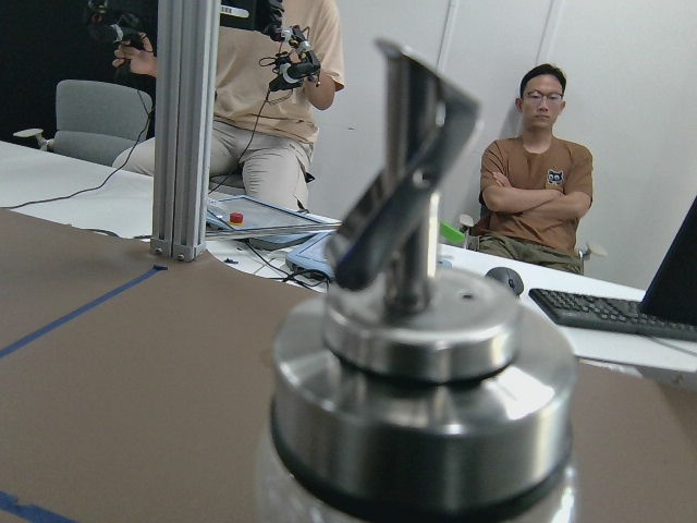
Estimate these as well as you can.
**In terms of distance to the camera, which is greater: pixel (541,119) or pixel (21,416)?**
pixel (541,119)

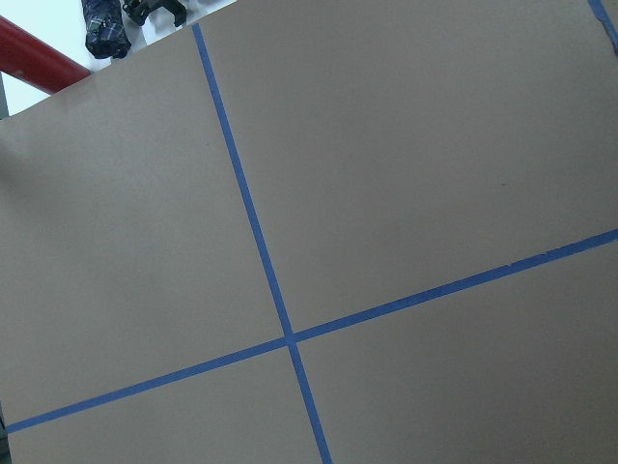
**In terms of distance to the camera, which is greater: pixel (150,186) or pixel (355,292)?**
pixel (150,186)

